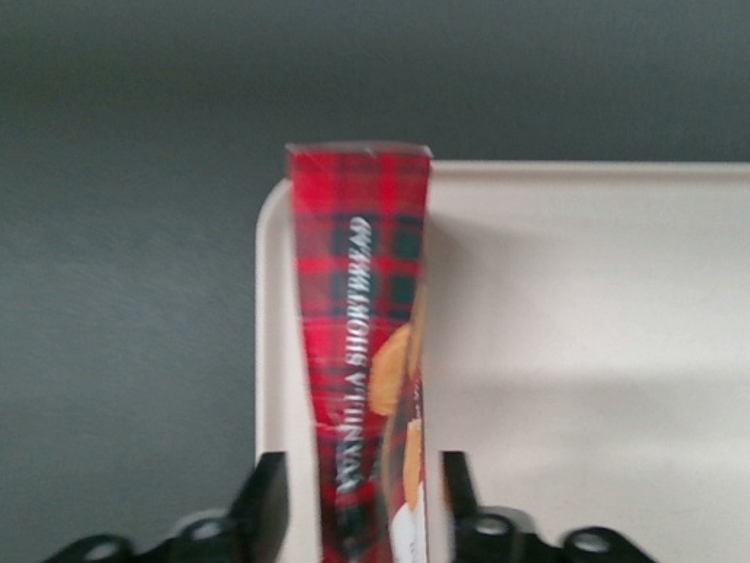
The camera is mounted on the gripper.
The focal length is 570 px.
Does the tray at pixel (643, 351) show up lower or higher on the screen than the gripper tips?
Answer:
Higher
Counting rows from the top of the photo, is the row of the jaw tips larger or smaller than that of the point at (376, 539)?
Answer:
Smaller
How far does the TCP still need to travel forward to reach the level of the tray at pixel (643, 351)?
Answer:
Around 10.6 centimeters
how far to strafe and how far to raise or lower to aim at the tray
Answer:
Right 12.9 centimeters, then up 0.8 centimeters
